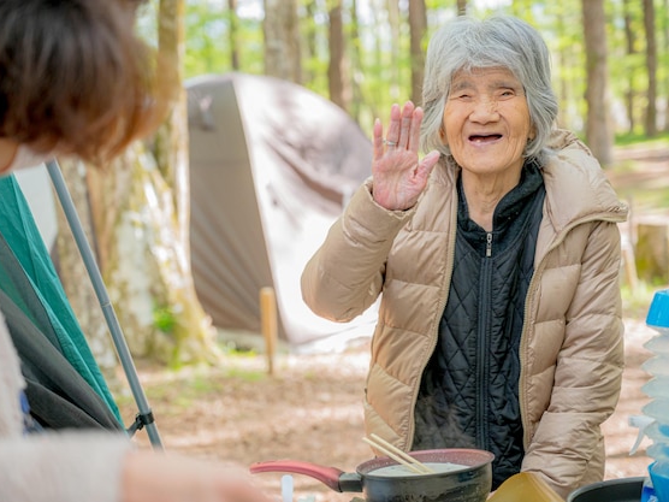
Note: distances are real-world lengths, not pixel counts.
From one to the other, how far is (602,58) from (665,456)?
56.3 feet

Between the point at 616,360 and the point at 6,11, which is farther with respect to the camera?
the point at 616,360

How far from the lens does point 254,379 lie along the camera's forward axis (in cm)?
722

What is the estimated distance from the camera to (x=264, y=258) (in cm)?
811

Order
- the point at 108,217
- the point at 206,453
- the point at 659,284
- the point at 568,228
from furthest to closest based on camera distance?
1. the point at 659,284
2. the point at 108,217
3. the point at 206,453
4. the point at 568,228

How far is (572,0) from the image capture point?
28349 mm

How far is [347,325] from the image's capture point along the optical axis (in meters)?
8.33

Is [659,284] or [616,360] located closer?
[616,360]

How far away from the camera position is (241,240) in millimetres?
8296

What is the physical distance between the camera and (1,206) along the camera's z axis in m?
2.02

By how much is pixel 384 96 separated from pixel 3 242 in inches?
1225

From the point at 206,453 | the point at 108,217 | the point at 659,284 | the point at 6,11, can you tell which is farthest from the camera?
the point at 659,284

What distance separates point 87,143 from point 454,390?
1406 mm

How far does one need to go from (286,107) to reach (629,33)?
24668mm

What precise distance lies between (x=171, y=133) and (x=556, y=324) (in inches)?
232

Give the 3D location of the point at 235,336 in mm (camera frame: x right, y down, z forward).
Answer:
(-922, 794, 8484)

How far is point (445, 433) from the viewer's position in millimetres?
2168

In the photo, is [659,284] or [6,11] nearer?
[6,11]

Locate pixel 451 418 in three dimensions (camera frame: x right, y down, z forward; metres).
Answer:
(0.28, 0.40, 2.16)

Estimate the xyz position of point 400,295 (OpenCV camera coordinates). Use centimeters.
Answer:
(16, 11, 216)

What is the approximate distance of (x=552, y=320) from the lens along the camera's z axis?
6.79 ft

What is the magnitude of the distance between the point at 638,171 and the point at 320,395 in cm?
1718

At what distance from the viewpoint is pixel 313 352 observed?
8111mm
